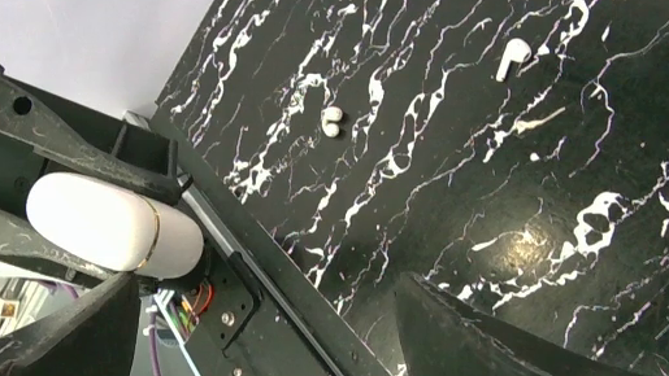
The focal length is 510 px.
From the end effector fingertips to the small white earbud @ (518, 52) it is 0.34 meters.
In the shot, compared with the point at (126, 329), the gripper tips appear higher.
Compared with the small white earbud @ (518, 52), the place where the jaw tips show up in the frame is lower.
